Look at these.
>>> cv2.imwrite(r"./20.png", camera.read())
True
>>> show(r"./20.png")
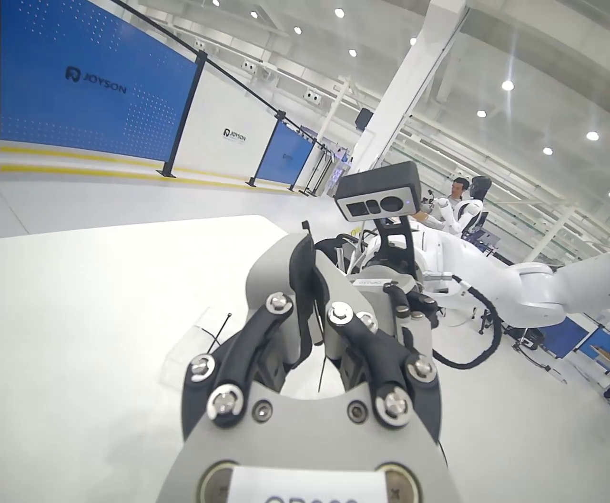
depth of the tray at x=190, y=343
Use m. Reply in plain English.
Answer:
Maybe 0.29 m.
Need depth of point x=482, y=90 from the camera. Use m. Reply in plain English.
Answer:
That's 4.28 m.
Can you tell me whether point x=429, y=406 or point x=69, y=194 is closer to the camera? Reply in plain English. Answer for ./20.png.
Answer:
Point x=429, y=406 is in front.
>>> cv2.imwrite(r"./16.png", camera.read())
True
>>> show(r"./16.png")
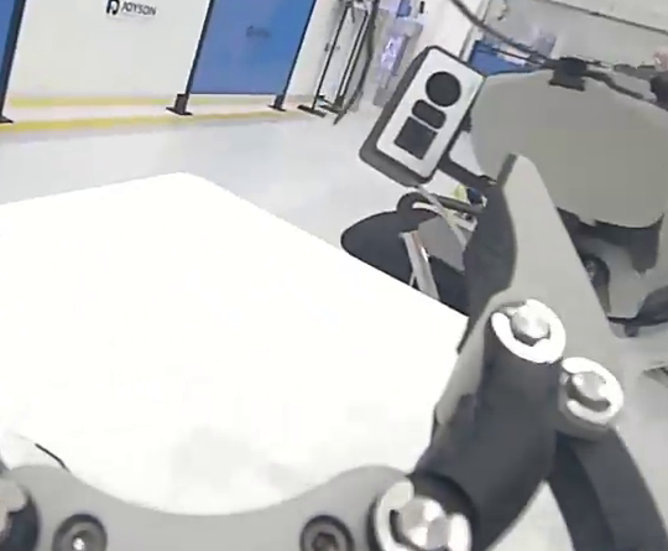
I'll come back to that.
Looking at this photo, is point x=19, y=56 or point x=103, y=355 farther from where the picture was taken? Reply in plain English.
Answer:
It's point x=19, y=56.
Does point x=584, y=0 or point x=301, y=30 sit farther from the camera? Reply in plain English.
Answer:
point x=584, y=0
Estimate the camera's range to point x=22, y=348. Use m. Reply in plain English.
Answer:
Roughly 0.40 m from the viewpoint.
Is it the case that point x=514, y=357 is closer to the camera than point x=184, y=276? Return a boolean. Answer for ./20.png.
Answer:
false
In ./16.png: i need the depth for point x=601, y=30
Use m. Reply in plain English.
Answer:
The camera is 5.56 m from point x=601, y=30.
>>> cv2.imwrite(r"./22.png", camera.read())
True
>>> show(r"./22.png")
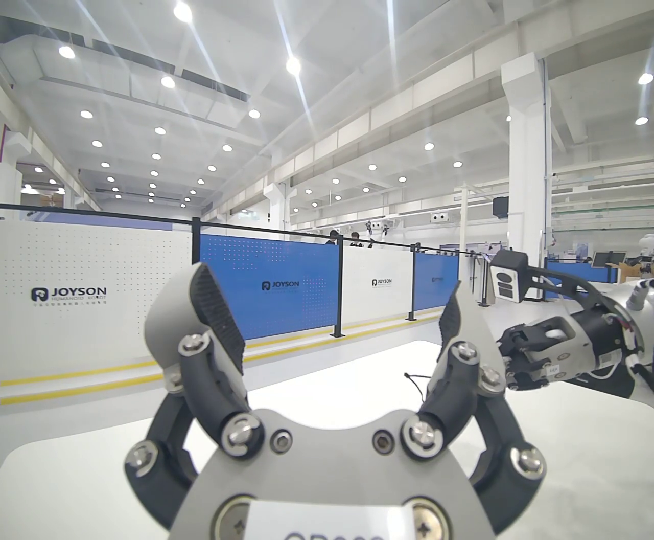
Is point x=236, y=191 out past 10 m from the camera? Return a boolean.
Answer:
false
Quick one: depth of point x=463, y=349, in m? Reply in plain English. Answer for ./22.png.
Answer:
Point x=463, y=349 sits about 0.09 m away.
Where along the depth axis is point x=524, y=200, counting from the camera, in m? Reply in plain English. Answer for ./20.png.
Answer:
About 4.44 m from the camera.
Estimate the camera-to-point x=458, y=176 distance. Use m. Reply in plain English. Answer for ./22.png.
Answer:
I'd estimate 6.44 m.
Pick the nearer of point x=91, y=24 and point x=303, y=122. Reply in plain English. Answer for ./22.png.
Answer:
Point x=91, y=24, I think.
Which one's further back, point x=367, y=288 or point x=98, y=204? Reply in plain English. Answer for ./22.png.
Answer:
Point x=98, y=204 is more distant.
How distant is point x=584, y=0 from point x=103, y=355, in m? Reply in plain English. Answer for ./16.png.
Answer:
roughly 6.17 m
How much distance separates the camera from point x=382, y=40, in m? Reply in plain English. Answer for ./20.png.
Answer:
Its depth is about 4.35 m.
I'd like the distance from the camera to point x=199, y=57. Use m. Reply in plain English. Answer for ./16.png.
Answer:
I'd say 3.36 m.
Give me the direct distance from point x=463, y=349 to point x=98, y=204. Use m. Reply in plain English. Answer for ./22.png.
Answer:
Looks like 9.56 m.
